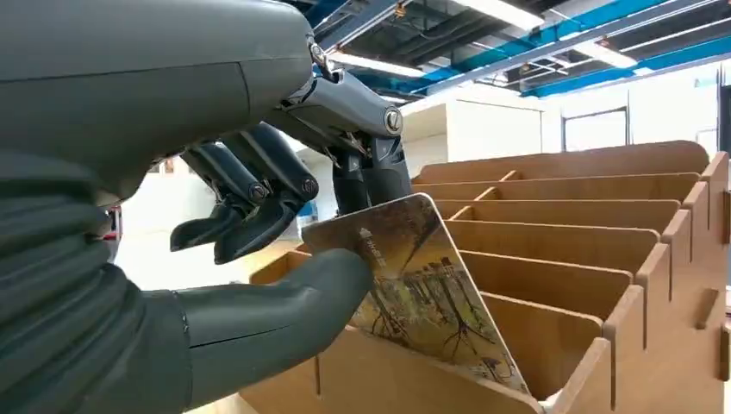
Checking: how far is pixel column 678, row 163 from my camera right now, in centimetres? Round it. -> approximately 19 cm
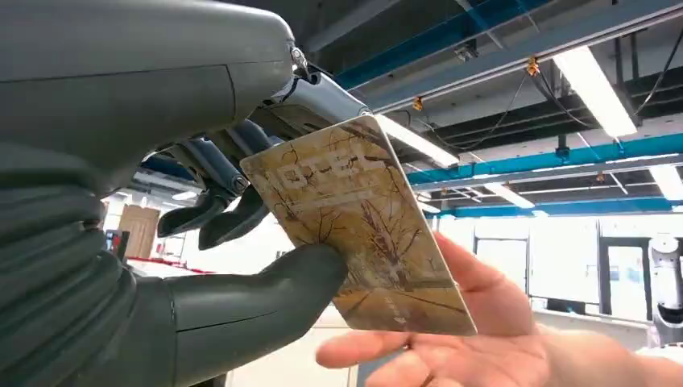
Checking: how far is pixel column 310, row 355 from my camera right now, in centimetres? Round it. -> approximately 50 cm
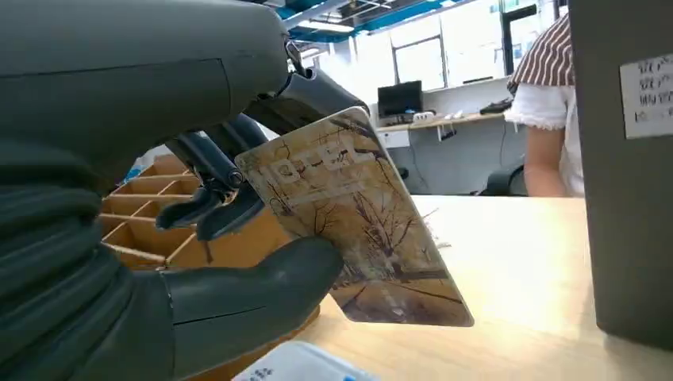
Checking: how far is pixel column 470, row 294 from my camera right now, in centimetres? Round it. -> approximately 29 cm
